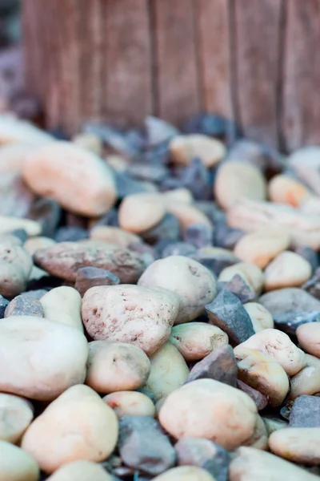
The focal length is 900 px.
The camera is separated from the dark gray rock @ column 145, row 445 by 0.357 m.
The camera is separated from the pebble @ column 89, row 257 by 0.500 m.
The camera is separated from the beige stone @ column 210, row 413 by 0.369 m.
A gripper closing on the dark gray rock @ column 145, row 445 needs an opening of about 0.027 m.
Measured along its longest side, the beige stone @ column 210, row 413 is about 0.039 m.
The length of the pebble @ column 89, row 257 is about 0.062 m.
